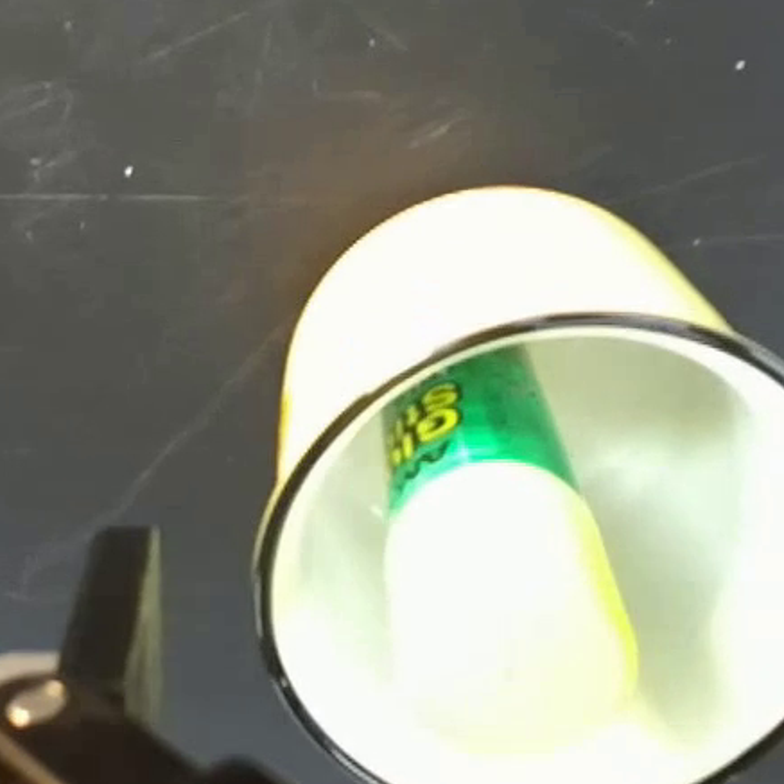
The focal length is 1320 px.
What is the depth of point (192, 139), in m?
0.260
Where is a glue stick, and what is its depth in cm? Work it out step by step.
Position in the image: (510, 632)
Endpoints: (386, 595), (596, 525)
Size in the image = √((596 - 386)² + (595 - 525)²) = 221 px
Actual size ≈ 3.2 cm
Depth = focal length × actual size / size in the image = 1320 × 3.2 / 221 = 19.1 cm
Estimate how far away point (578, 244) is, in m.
0.222
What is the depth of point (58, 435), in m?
0.291
